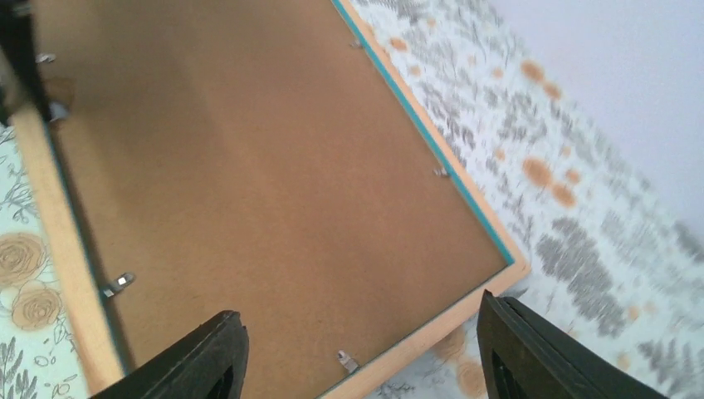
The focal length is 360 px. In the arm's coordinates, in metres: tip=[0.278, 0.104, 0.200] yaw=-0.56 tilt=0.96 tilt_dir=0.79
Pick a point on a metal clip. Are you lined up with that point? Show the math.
Metal clip: pixel (120, 283)
Spot straight below the gripper: (286, 365)
Error right in the image ~ -0.117 m
Error up in the image ~ 0.047 m
Image right, in the arm's axes = (cos(yaw), sin(yaw)) = (cos(-0.56), sin(-0.56)) = (0.847, -0.531)
Image up, in the arm's axes = (-sin(yaw), cos(yaw)) = (0.531, 0.847)
Move = error right * image right + error up * image up = -0.117 * (0.847, -0.531) + 0.047 * (0.531, 0.847) = (-0.074, 0.102) m
Goal = tip + move = (0.278, 0.104) + (-0.074, 0.102) = (0.204, 0.206) m
Distance to move = sqrt((-0.074)**2 + 0.102**2) = 0.126 m
Lined up (within 0.02 m)? 0.126 >= 0.02, so no
